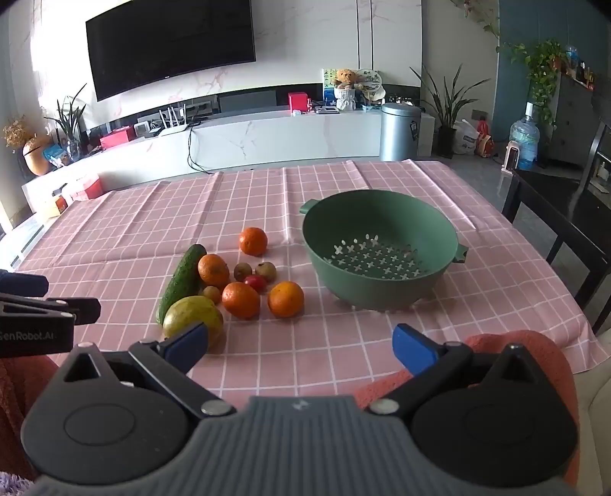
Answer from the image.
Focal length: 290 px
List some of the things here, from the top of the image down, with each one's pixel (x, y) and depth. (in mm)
teddy bear: [345, 78]; 1623 mm
green potted plant: [446, 107]; 1670 mm
metal trash can: [400, 124]; 1464 mm
blue water jug: [524, 131]; 1604 mm
orange fruit: [253, 241]; 413 mm
green plastic colander: [377, 250]; 429 mm
orange fruit: [212, 270]; 361 mm
small brown fruit: [267, 270]; 379 mm
small brown fruit: [241, 270]; 382 mm
green cucumber: [186, 281]; 353 mm
small red fruit: [258, 282]; 364 mm
small brown fruit: [213, 293]; 355 mm
orange fruit: [286, 299]; 320 mm
orange fruit: [239, 299]; 321 mm

